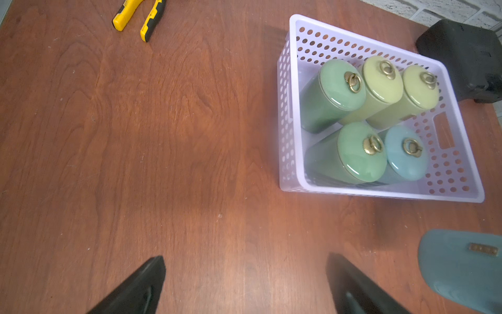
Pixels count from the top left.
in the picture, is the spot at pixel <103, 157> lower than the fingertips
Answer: No.
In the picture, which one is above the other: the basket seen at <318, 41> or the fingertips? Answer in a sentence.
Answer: The basket seen at <318, 41> appears above the fingertips in the picture.
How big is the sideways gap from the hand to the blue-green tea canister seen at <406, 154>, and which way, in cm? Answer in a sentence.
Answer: That's 22.3 centimeters to the right.
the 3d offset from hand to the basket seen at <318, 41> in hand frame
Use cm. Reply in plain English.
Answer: Estimate: 12.7 centimeters to the right, 12.3 centimeters up and 30.9 centimeters forward.
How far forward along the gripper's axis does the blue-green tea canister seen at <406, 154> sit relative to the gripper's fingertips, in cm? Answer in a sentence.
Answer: I'd say 16.0 centimeters.
